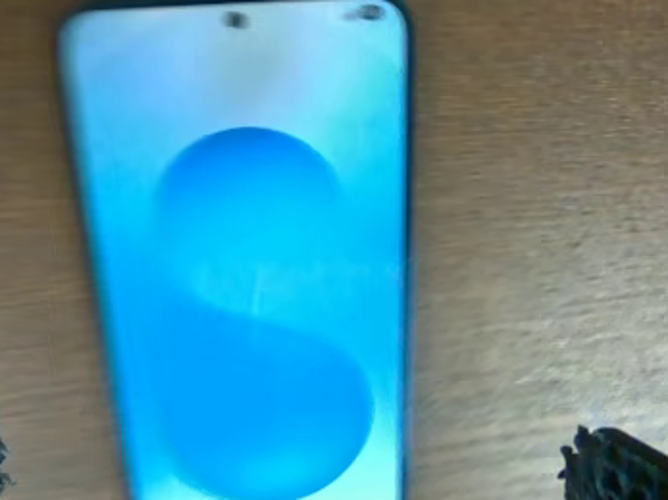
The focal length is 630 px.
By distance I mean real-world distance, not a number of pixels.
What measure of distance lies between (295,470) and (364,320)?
0.049m

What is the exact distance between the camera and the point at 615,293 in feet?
0.586

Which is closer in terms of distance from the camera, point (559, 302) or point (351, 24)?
point (351, 24)

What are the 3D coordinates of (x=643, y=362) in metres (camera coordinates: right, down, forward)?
(0.090, 0.033, 0.188)

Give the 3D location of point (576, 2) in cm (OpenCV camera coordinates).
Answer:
(5.8, -5.9, 15.1)

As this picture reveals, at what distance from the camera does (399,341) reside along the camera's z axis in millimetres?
167

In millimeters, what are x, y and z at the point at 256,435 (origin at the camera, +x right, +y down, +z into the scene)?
(-21, 50, 169)

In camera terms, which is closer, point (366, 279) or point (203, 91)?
point (203, 91)

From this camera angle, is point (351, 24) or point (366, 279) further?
point (366, 279)

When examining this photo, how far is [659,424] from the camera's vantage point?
0.644ft

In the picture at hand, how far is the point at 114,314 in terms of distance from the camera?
0.153 m

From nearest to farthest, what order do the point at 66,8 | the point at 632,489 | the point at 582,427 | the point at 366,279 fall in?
the point at 632,489, the point at 66,8, the point at 366,279, the point at 582,427

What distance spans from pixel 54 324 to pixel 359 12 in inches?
4.29

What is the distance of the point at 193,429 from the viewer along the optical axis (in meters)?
0.166

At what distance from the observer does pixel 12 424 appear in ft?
0.550

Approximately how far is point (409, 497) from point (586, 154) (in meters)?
0.112

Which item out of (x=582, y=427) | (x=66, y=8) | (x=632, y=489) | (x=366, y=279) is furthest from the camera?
(x=582, y=427)

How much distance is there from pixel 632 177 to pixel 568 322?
0.043m

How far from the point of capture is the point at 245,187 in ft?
0.479

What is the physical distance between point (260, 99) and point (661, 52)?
100 millimetres

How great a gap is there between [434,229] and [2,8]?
0.379 ft

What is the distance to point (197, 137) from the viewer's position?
0.462 feet

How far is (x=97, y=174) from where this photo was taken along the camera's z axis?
0.141 m
